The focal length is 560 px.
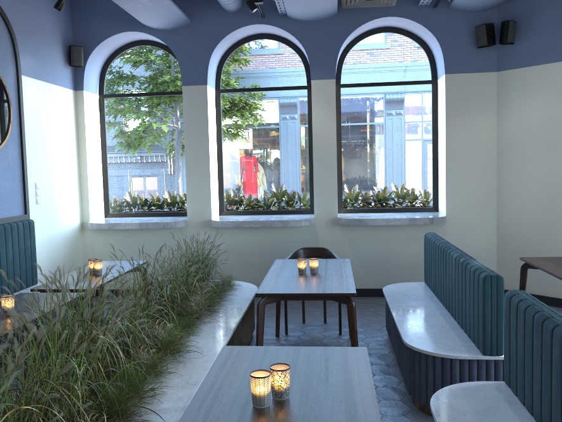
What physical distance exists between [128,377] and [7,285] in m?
3.25

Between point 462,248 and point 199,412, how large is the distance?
17.8 ft

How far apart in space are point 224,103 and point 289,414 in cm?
593

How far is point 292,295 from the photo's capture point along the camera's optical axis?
389 cm

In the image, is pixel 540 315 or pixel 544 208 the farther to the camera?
pixel 544 208

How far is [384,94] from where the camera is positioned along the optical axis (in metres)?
7.26

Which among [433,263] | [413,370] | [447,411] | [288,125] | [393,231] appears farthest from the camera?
[288,125]

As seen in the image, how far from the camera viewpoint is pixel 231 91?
7.41 meters

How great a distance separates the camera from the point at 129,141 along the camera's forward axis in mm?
7612

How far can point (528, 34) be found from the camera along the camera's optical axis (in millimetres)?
6324

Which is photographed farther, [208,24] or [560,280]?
[208,24]

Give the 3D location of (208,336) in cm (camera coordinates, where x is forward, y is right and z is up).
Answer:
(388, -51, -87)

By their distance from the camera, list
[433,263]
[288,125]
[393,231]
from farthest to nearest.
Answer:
1. [288,125]
2. [393,231]
3. [433,263]

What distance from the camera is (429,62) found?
7181 millimetres

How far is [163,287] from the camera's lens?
4.01 meters

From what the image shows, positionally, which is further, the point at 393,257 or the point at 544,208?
the point at 393,257

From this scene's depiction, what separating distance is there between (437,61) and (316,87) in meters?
1.57

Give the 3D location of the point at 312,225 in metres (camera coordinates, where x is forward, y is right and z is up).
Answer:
(6.98, 0.39, -0.18)

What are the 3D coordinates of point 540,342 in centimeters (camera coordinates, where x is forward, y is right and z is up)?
(247, 113, -57)

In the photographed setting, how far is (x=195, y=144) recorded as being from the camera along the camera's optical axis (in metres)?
7.03

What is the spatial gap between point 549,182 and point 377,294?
2.34 meters

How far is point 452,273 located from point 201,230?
3.67 m

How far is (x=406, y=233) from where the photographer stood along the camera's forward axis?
688cm
